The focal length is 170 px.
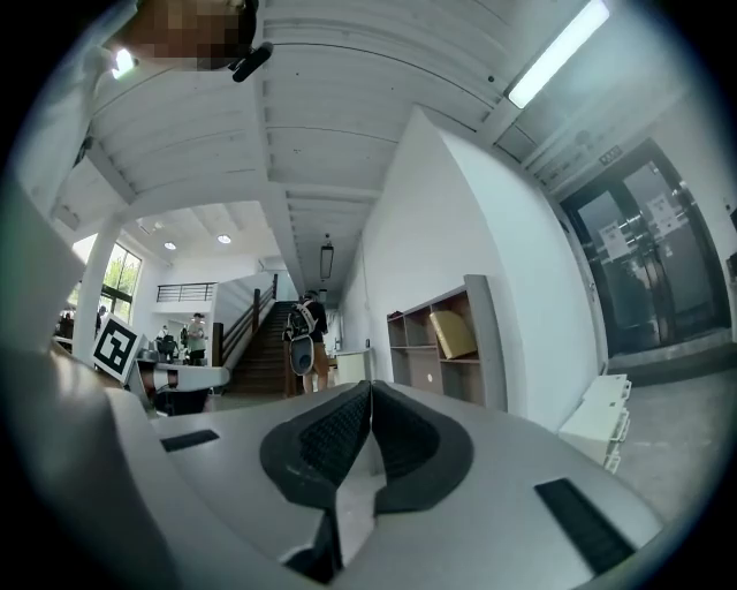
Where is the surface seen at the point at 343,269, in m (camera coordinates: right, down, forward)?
(-0.663, -0.633, 4.047)

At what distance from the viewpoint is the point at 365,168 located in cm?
165.7

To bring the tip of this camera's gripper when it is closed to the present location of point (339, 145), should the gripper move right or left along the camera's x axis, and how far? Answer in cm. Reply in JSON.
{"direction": "left", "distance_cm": 30.9}

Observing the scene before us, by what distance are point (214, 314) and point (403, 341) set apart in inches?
135.96

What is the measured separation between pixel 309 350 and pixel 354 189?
1927 millimetres

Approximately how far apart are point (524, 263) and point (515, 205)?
47.0 centimetres

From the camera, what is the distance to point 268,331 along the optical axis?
4.767 m

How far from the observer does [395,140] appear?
134.6 cm

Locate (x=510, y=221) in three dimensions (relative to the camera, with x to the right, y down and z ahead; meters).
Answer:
(0.715, -0.382, 0.715)

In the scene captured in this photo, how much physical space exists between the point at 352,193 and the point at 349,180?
15.6 centimetres

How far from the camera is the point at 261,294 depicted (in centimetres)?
557.2

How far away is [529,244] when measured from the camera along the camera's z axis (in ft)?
2.339

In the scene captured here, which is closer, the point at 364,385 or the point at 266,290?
the point at 364,385

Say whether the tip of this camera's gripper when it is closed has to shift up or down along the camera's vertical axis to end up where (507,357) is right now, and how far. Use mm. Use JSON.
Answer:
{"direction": "down", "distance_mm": 188}

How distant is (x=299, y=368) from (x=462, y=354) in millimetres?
1893

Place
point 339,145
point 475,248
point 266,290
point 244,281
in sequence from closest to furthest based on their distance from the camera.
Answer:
point 475,248 < point 339,145 < point 244,281 < point 266,290

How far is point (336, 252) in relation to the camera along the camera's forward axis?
10.954 feet

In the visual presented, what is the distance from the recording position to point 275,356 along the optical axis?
12.773 ft

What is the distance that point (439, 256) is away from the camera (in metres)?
0.967

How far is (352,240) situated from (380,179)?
4.348 feet

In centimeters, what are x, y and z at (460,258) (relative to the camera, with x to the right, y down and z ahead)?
(44.5, -18.7, 81.2)

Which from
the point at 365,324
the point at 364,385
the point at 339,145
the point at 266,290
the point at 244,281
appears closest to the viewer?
the point at 364,385

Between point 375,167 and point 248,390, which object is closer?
point 375,167

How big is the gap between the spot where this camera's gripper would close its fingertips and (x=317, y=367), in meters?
2.203

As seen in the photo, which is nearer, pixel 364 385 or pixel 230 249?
pixel 364 385

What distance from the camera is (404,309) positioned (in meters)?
1.406

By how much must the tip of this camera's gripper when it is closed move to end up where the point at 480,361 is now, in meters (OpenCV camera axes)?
(0.398, 0.182, 0.437)
